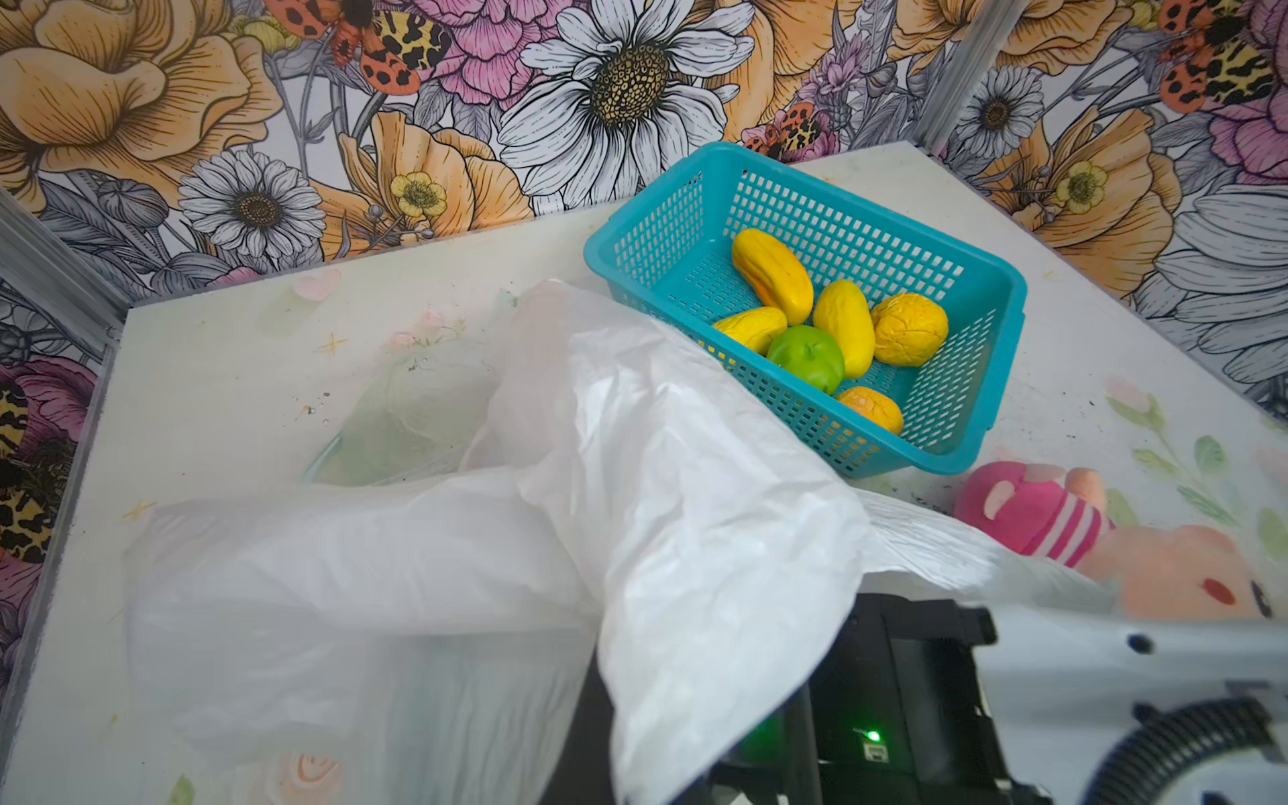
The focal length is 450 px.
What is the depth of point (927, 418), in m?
0.397
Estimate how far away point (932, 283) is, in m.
0.473
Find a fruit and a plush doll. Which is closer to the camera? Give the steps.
Fruit: pixel (767, 263), depth ≈ 50.8 cm
Plush doll: pixel (1040, 518), depth ≈ 34.2 cm
Depths: 34.2 < 50.8
Closer: plush doll
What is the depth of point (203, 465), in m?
0.402
